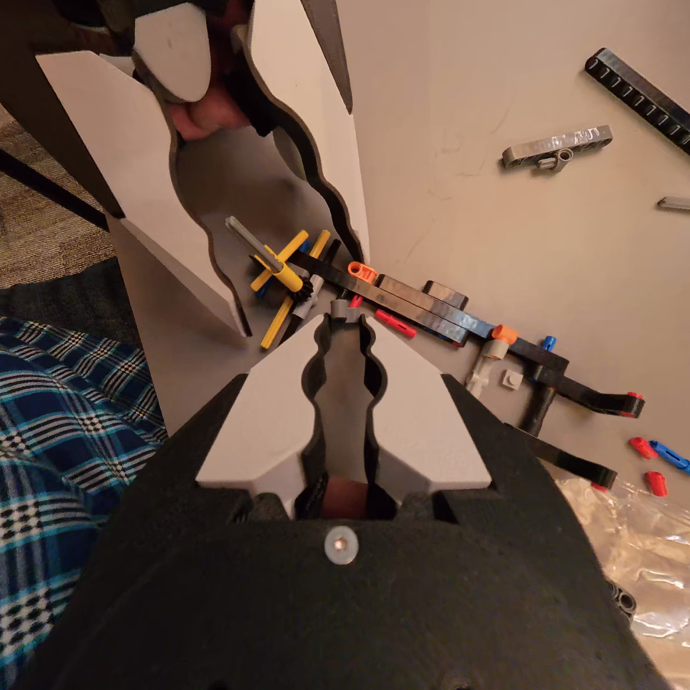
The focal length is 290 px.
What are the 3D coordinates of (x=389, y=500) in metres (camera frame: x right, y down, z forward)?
(0.017, 0.060, 0.113)

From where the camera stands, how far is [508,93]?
0.165 metres

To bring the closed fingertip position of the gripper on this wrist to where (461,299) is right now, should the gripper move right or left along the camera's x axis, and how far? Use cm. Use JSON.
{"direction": "right", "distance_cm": 6.0}

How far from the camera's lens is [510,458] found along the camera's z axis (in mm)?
68

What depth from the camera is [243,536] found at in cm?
5.0

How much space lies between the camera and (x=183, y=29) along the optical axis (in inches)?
3.85

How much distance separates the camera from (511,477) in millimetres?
64

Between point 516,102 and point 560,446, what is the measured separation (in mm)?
190

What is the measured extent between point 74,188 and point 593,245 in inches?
55.03

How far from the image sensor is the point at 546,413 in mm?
140

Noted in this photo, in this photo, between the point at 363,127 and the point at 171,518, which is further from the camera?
the point at 363,127

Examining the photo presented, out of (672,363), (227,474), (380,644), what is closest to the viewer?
(380,644)

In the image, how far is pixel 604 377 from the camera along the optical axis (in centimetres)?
14.5

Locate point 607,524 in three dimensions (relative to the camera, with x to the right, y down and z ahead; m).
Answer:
(0.124, 0.084, 0.137)

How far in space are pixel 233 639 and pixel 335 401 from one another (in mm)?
114

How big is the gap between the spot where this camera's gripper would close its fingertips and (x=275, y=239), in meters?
0.062

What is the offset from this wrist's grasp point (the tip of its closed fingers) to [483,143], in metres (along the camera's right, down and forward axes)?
(0.077, -0.098, 0.011)

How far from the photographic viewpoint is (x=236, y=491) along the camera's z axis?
0.200ft

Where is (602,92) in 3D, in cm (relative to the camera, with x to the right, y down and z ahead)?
(14.4, -14.1, 16.2)

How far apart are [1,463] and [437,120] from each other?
24.9 cm

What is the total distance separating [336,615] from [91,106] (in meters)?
0.136

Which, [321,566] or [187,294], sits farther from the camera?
[187,294]

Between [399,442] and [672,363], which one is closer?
[399,442]

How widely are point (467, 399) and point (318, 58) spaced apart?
12.8 centimetres

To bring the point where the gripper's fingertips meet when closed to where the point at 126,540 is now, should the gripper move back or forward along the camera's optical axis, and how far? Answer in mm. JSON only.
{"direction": "back", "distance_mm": 99}

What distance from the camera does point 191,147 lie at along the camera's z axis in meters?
0.174

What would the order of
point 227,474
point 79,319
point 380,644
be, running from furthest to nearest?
point 79,319 → point 227,474 → point 380,644
